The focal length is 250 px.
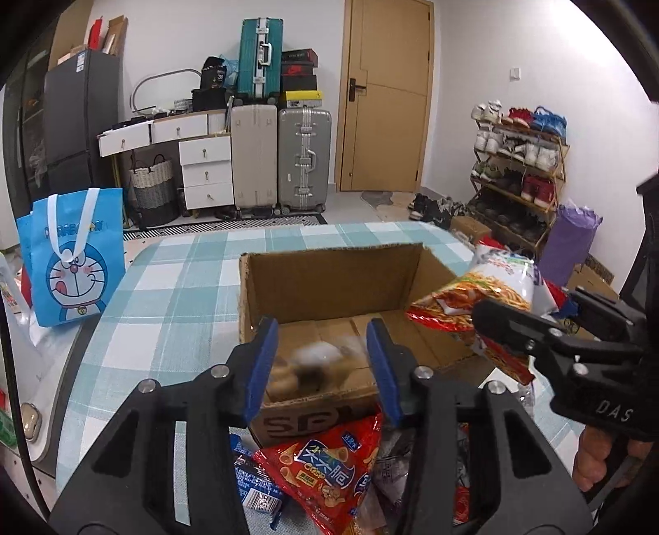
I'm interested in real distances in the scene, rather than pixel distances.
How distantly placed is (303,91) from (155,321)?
226.6 centimetres

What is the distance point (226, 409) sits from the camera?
6.9cm

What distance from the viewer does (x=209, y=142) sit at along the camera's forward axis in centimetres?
180.9

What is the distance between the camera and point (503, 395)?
62 mm

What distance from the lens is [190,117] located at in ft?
5.243

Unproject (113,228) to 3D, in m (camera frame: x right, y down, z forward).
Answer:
(-0.520, -0.073, 0.469)

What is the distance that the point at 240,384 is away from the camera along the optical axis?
0.264ft

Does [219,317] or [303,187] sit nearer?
[219,317]

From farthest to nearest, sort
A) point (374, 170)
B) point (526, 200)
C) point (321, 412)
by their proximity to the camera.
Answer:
point (374, 170), point (526, 200), point (321, 412)

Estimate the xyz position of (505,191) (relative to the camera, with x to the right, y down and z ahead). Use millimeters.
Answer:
(1435, -521, 1559)

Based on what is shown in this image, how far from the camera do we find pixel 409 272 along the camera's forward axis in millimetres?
361

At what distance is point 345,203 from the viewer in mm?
2437

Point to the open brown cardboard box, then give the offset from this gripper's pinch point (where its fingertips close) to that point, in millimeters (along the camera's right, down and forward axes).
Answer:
(342, 284), offset (28, 2, 217)

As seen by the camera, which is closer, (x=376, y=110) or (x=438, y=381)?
(x=438, y=381)

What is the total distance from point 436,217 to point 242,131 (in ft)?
6.028

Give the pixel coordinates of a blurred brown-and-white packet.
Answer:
(313,366)

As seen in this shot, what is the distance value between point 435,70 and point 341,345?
125.54 inches

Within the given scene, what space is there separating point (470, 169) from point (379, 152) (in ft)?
3.210

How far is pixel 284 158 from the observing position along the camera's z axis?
2121mm
